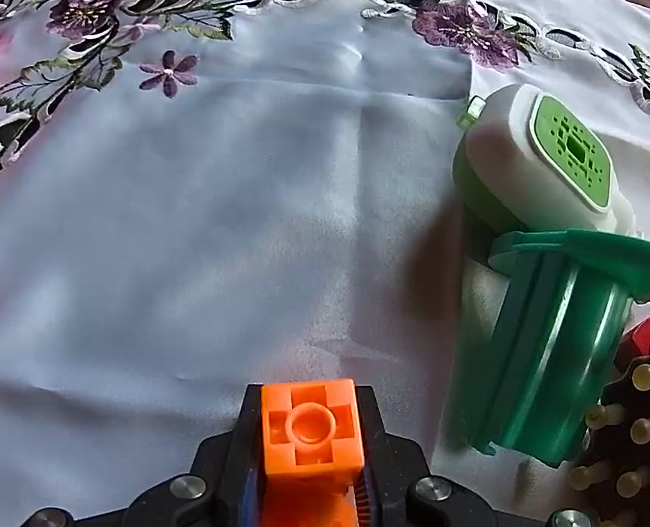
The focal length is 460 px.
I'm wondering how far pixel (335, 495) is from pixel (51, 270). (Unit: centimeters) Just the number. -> 12.3
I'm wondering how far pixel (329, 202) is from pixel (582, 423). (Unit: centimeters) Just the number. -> 10.9
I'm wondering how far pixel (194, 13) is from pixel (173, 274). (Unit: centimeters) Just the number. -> 16.0
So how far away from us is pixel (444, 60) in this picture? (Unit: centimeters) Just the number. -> 20.2
